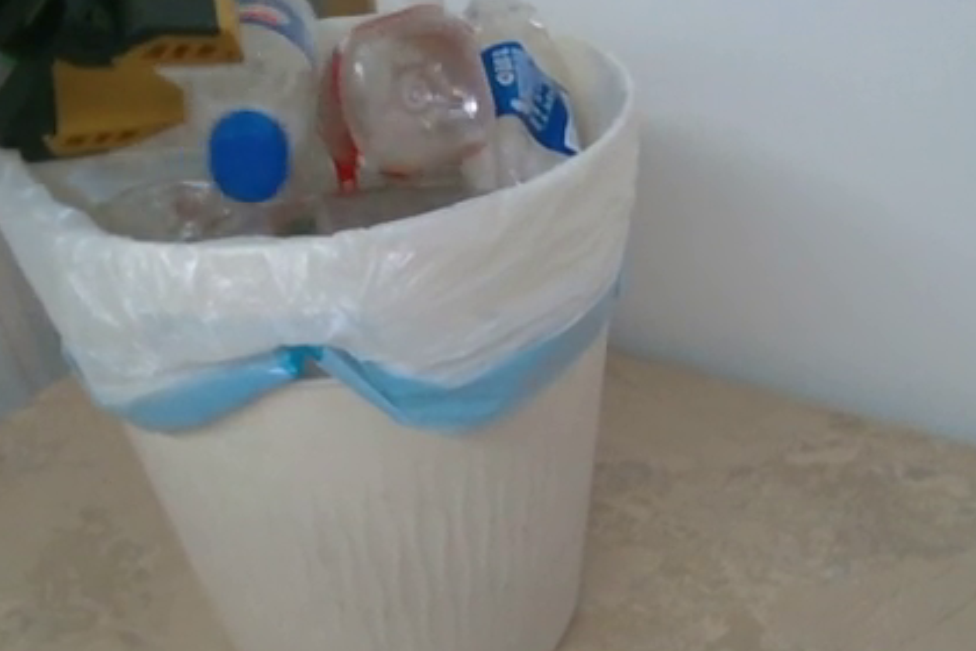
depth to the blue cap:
33.6 cm
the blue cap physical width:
2.9 cm
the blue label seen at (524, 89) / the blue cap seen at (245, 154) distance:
13.0 cm
